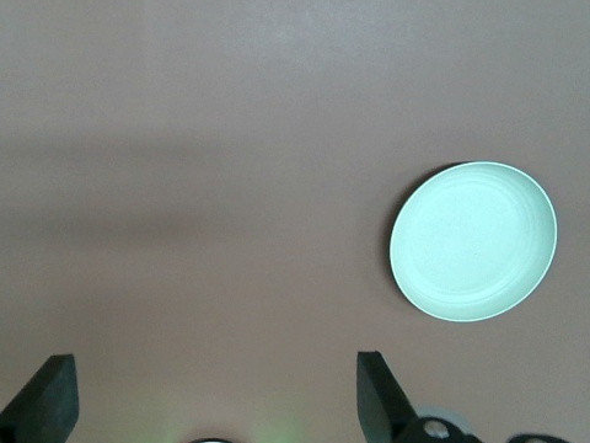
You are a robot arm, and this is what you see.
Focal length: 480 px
Input: will need to grip the pale green plate, how wide is it
(in centimeters) Leave out the unit.
Output: 22.5
Input: Can you tell how far the pale green plate is from the camera in centimeters? Leave out the unit.
Output: 64.2
